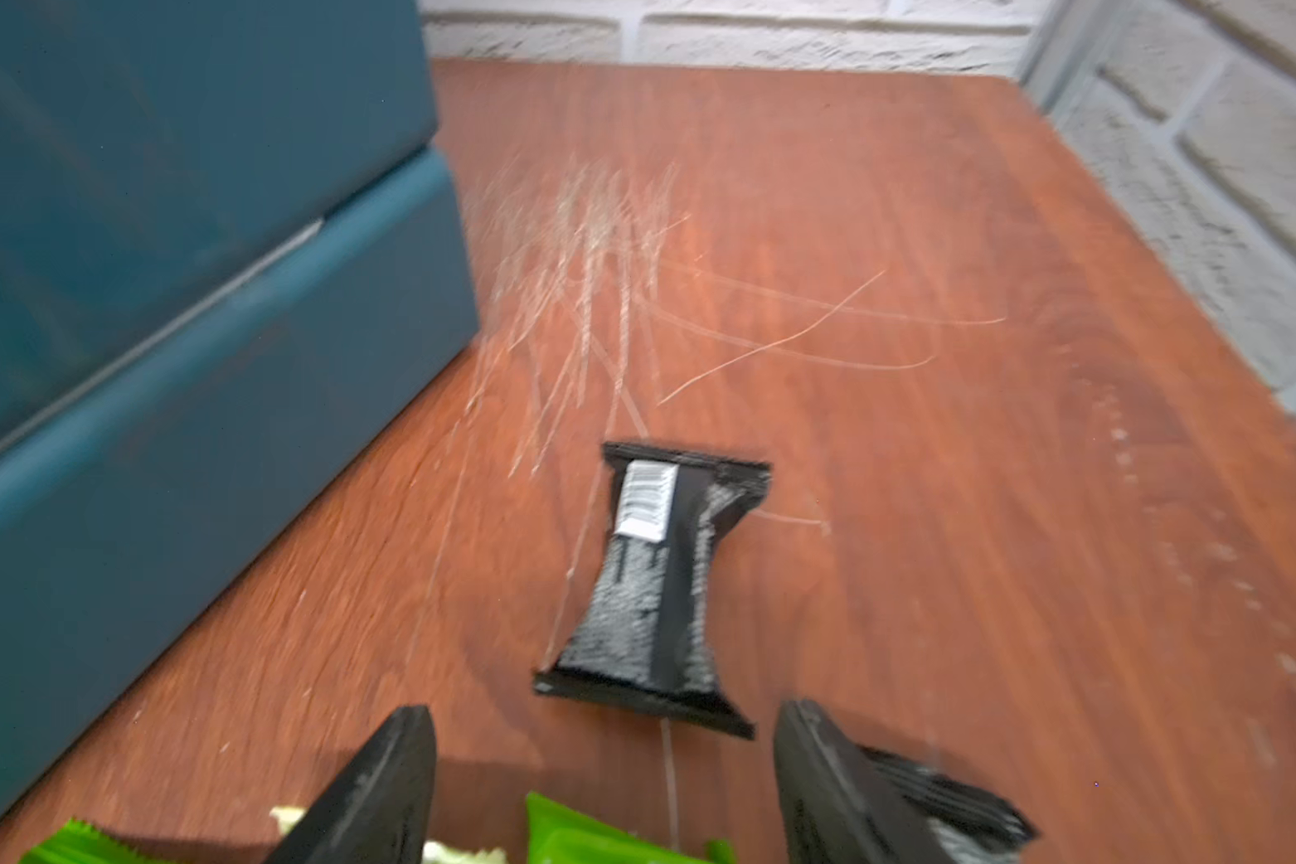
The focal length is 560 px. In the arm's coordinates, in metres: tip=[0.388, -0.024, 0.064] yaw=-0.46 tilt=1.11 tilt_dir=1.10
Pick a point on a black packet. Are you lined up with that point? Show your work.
Black packet: at (653, 586)
Going straight down, the gripper lands at: (611, 780)
Offset right in the image ≈ 0.010 m
Offset up in the image ≈ 0.035 m
Image right, in the arm's axes = (cos(yaw), sin(yaw)) = (cos(-0.46), sin(-0.46)) = (0.896, -0.444)
Image up, in the arm's axes = (-sin(yaw), cos(yaw)) = (0.444, 0.896)
Move = offset right * image right + offset up * image up = 0.010 * (0.896, -0.444) + 0.035 * (0.444, 0.896) = (0.025, 0.027) m
New position = tip + move = (0.388, -0.024) + (0.025, 0.027) = (0.413, 0.003) m
Length of the move = sqrt(0.025^2 + 0.027^2) = 0.037 m
Lined up (within 0.02 m)? 0.037 >= 0.02, so no
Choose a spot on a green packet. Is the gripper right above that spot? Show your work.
Green packet: at (618, 861)
Going straight down, the gripper lands at: (611, 780)
Offset right in the image ≈ 0.002 m
Offset up in the image ≈ -0.015 m
Image right, in the arm's axes = (cos(yaw), sin(yaw)) = (cos(-0.46), sin(-0.46)) = (0.896, -0.444)
Image up, in the arm's axes = (-sin(yaw), cos(yaw)) = (0.444, 0.896)
Move = offset right * image right + offset up * image up = 0.002 * (0.896, -0.444) + (-0.015) * (0.444, 0.896) = (-0.005, -0.014) m
New position = tip + move = (0.388, -0.024) + (-0.005, -0.014) = (0.383, -0.038) m
Length of the move = sqrt((-0.005)^2 + (-0.014)^2) = 0.015 m
Lined up (within 0.02 m)? 0.015 < 0.02, so yes
